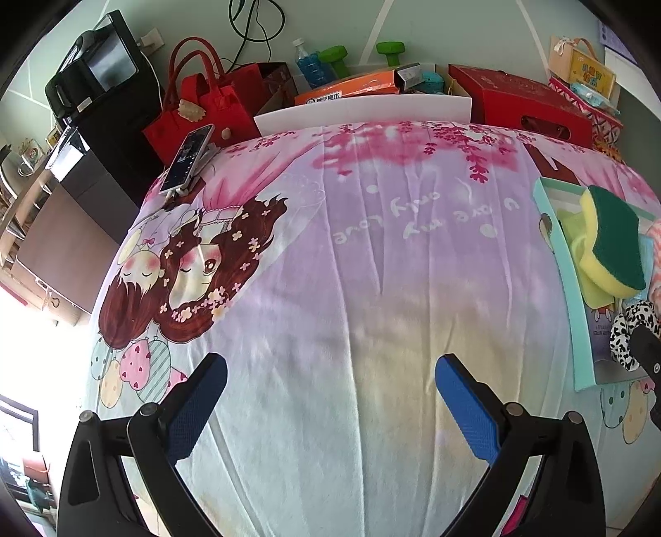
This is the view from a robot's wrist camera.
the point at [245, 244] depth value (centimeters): 26.9
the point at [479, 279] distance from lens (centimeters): 19.1
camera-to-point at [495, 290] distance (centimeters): 18.3
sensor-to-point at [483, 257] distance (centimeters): 20.0
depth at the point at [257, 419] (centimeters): 17.4
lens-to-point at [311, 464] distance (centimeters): 15.0
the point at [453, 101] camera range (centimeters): 31.4
